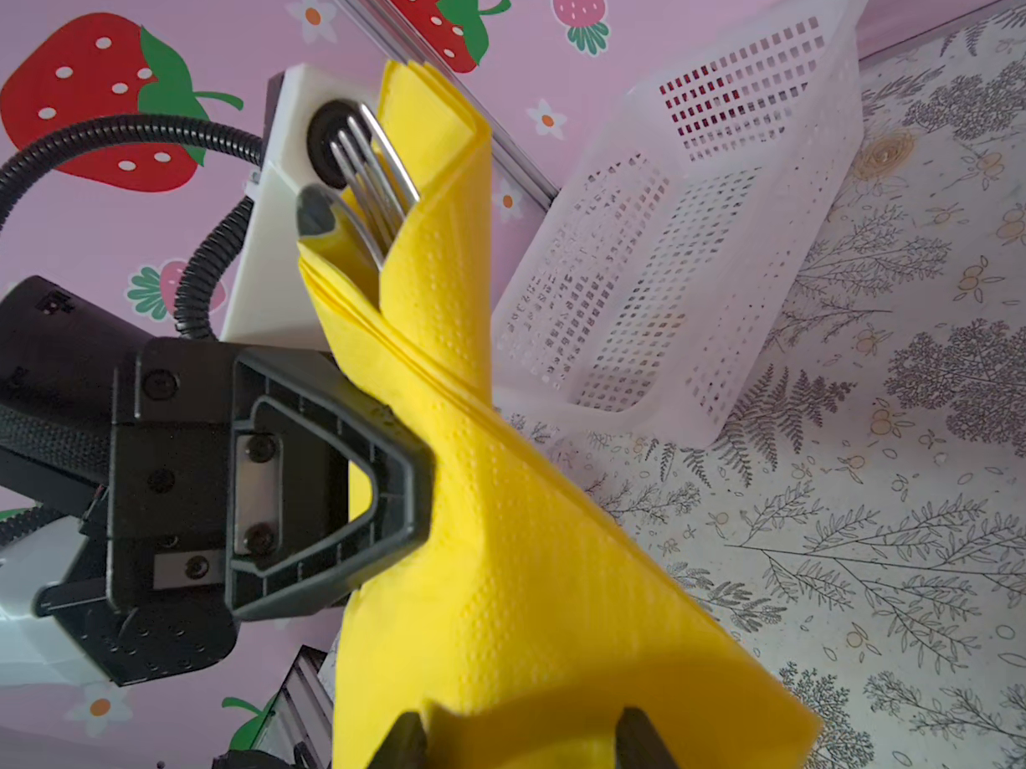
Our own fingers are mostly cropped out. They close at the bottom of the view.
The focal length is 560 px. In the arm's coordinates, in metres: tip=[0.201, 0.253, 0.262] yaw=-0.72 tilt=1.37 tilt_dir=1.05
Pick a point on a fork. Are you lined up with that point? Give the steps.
Fork: at (377, 164)
Spot straight below the gripper: (513, 745)
Gap right in the image ≈ 0.017 m (as if seen from straight overhead; perspective puts the point's pixel left of the landing spot)
Gap up in the image ≈ 0.096 m
Image right, in the arm's axes = (cos(yaw), sin(yaw)) = (cos(-0.72), sin(-0.72)) = (0.752, -0.659)
Image up, in the arm's axes = (-sin(yaw), cos(yaw)) = (0.659, 0.752)
Move = gap right × image right + gap up × image up = 0.017 × (0.752, -0.659) + 0.096 × (0.659, 0.752) = (0.076, 0.061) m
New position = tip + move = (0.201, 0.253) + (0.076, 0.061) = (0.277, 0.314) m
Length of the move = √(0.076² + 0.061²) = 0.097 m
Lined up (within 0.02 m)? 0.097 ≥ 0.02, so no
